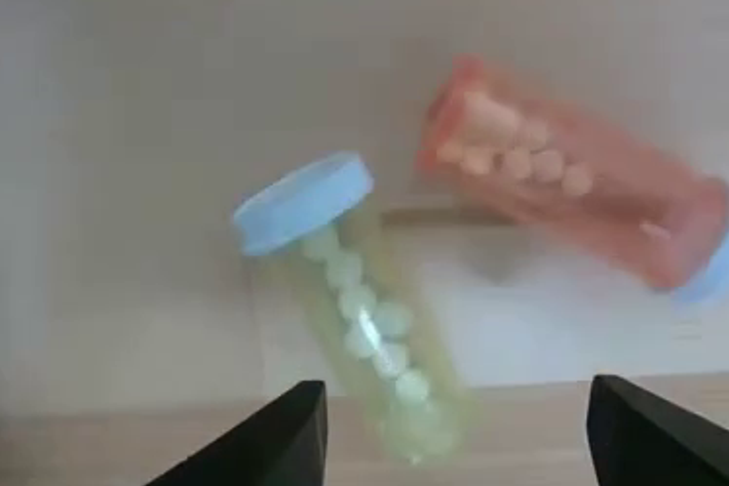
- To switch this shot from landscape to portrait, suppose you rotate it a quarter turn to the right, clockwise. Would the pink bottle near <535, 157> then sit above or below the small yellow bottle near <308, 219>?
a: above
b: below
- b
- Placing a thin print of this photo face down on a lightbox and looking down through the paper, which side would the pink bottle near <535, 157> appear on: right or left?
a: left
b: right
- a
